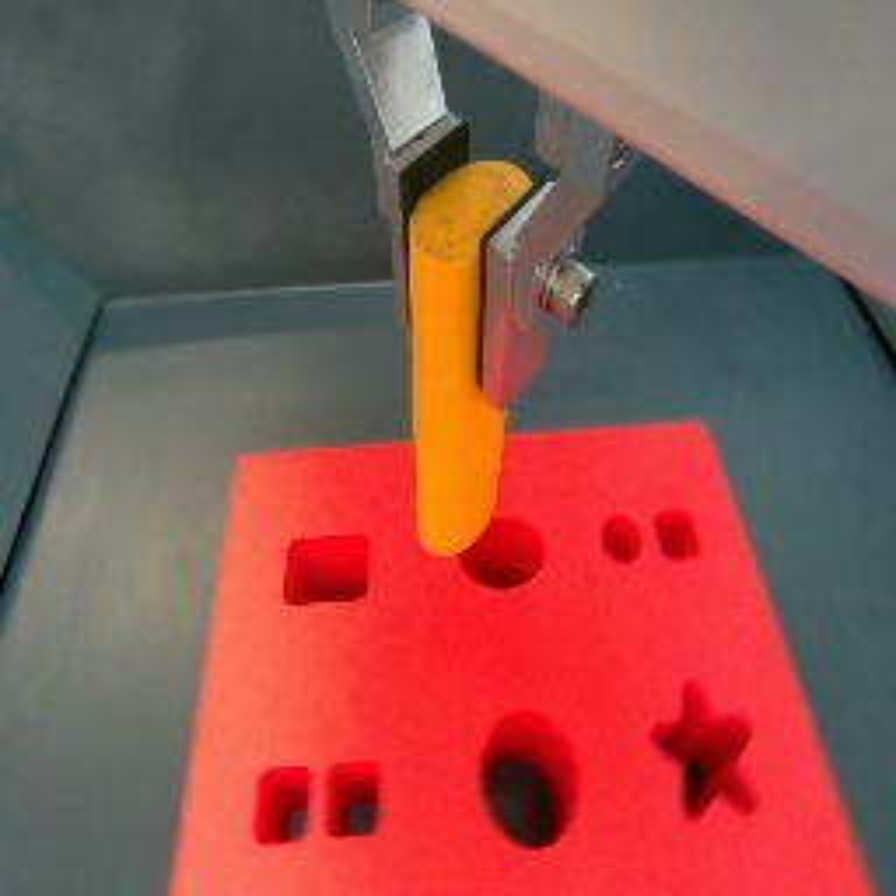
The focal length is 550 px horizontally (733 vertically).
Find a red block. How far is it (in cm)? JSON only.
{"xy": [603, 691], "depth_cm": 20.9}
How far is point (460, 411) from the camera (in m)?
0.149
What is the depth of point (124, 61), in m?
0.315
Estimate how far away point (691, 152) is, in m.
0.065
